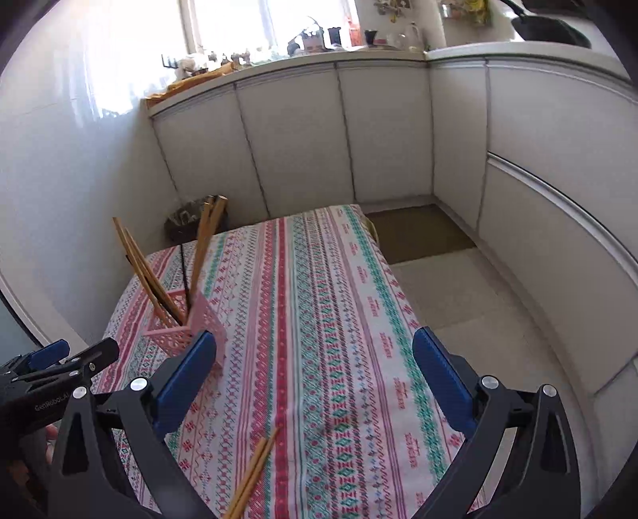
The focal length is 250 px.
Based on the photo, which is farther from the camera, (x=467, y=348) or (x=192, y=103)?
(x=192, y=103)

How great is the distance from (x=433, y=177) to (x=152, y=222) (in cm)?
126.5

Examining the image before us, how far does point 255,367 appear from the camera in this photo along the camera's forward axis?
30.9 cm

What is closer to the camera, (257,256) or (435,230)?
(257,256)

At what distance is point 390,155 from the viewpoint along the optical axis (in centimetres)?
97.8

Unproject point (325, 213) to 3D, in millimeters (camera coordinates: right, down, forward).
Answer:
(28, -126, 589)

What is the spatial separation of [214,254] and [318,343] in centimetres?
34.4

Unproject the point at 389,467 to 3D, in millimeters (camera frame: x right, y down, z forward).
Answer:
(76, 205, 179)

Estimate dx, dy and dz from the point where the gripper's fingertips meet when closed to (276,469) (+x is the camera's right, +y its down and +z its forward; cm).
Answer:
(-4.2, 18.3, 6.7)

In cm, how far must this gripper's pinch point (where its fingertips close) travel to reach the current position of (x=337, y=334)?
21.2

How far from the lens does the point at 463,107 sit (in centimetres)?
63.1

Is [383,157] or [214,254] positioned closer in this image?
[214,254]

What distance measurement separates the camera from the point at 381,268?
1.362 feet

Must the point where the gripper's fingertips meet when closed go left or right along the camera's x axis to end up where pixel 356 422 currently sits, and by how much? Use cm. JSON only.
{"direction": "right", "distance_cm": 4.6}

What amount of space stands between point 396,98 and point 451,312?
0.858m

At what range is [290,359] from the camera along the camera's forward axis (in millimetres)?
311

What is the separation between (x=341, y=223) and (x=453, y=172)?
2.222ft

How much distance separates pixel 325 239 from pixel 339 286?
0.462 ft

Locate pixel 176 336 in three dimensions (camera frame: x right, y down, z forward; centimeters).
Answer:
(-16.4, 8.4, 25.1)

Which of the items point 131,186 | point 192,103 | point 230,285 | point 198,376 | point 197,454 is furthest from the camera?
point 192,103

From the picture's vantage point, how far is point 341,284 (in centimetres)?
40.4

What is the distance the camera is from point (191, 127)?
824 millimetres

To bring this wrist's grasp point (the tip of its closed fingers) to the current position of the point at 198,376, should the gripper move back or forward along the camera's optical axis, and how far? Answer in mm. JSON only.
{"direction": "back", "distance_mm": 46}

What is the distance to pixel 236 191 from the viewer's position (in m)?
1.033

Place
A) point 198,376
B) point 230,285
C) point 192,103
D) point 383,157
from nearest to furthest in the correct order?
point 198,376, point 230,285, point 192,103, point 383,157

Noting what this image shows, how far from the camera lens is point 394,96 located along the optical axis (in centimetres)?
80.8

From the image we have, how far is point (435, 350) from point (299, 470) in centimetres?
22.3
